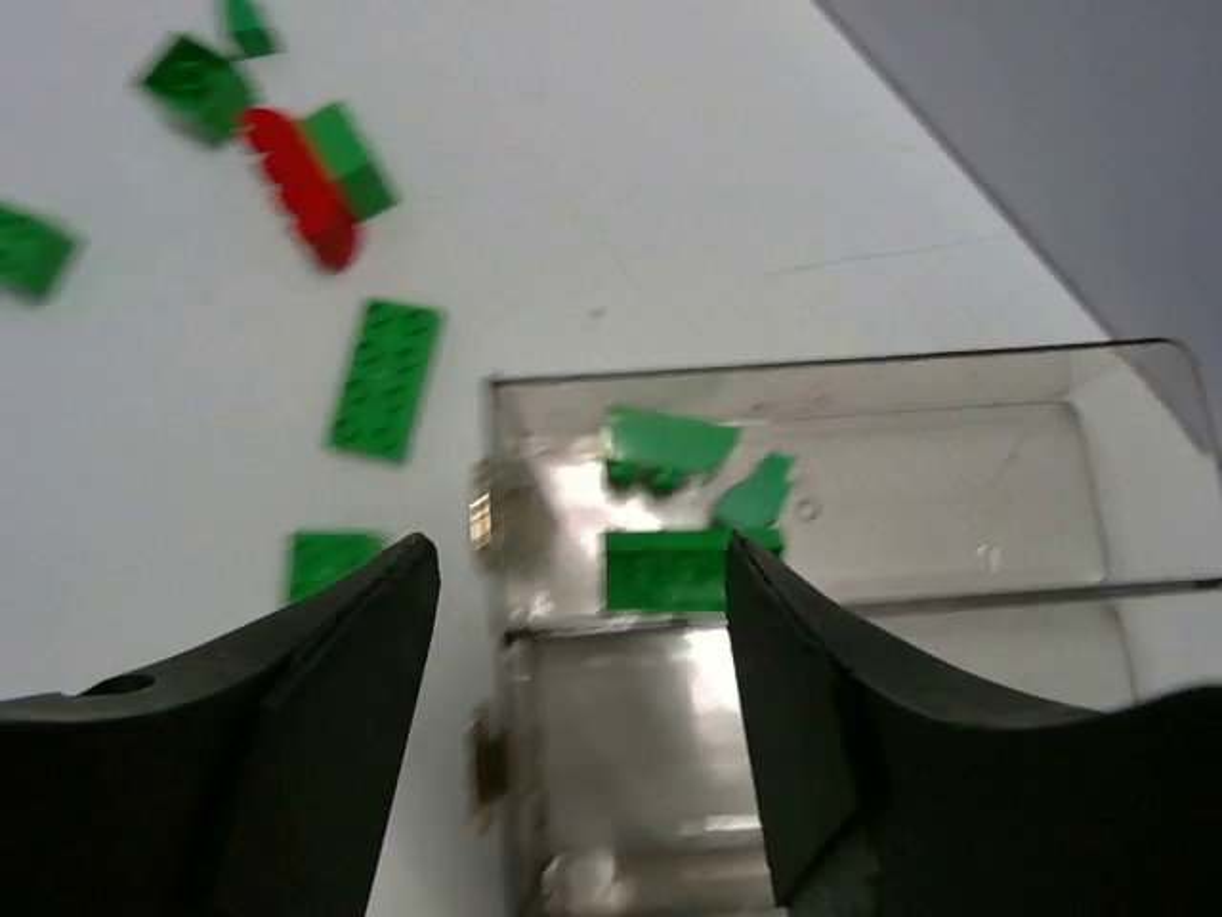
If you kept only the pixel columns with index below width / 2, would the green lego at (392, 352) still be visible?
yes
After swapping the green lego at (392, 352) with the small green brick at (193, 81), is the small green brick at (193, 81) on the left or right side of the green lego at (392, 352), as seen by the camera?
right
